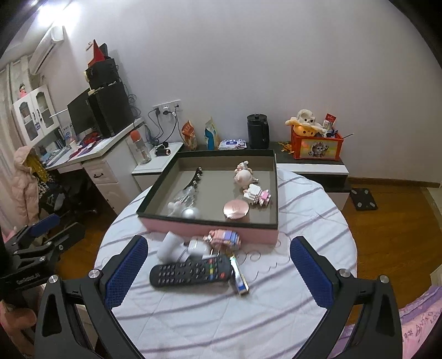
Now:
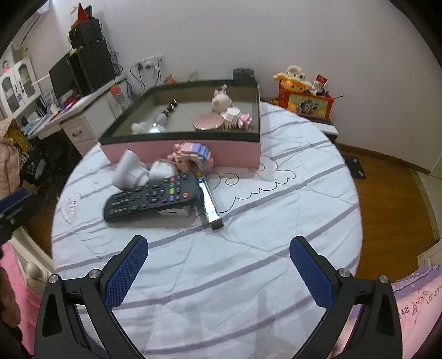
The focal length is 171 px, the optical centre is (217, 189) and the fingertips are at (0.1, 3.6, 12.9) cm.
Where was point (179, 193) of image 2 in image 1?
[217, 273]
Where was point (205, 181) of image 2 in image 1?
[235, 258]
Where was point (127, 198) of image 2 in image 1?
[172, 271]
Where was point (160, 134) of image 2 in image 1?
[196, 219]
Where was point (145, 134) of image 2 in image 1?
[182, 217]
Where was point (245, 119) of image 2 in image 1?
[265, 197]
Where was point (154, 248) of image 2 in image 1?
[197, 309]
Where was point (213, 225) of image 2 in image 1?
[242, 293]
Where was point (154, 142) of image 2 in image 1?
[190, 225]
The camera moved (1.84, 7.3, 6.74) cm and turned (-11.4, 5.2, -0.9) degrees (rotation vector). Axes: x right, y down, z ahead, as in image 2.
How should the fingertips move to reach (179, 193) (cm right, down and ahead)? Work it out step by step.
Same point in image 1: (217, 273)
Lens distortion: too large to triangulate
Depth ≈ 18.8 cm
Right of the camera = (x − centre x) × depth ÷ focal length = (179 − 217) × 18.8 ÷ 171 = -4.2 cm
Down from the camera = (y − centre y) × depth ÷ focal length = (193 − 189) × 18.8 ÷ 171 = 0.4 cm
From the fingertips = (right, down, depth) − fingertips = (-4.2, 0.4, 18.8) − (0.1, 3.6, 12.9) = (-4.3, -3.2, 5.9) cm
Would the fingertips close on that exact spot? no
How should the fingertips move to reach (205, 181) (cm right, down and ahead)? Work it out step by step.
Same point in image 1: (235, 258)
Lens distortion: too large to triangulate
Depth ≈ 21.5 cm
Right of the camera = (x − centre x) × depth ÷ focal length = (205 − 217) × 21.5 ÷ 171 = -1.5 cm
Down from the camera = (y − centre y) × depth ÷ focal length = (181 − 189) × 21.5 ÷ 171 = -1.0 cm
From the fingertips = (right, down, depth) − fingertips = (-1.5, -1.0, 21.5) − (0.1, 3.6, 12.9) = (-1.6, -4.6, 8.6) cm
Would the fingertips close on that exact spot? no
